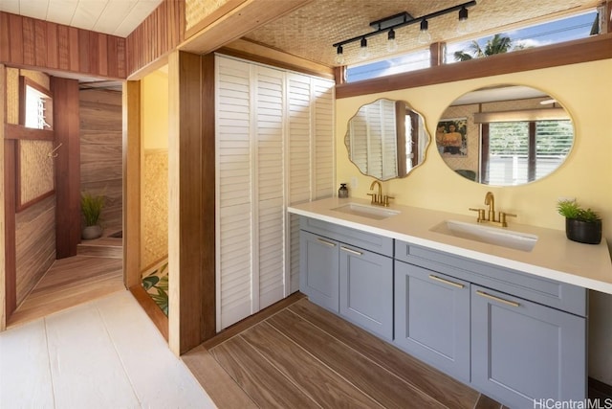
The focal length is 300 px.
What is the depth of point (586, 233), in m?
1.525
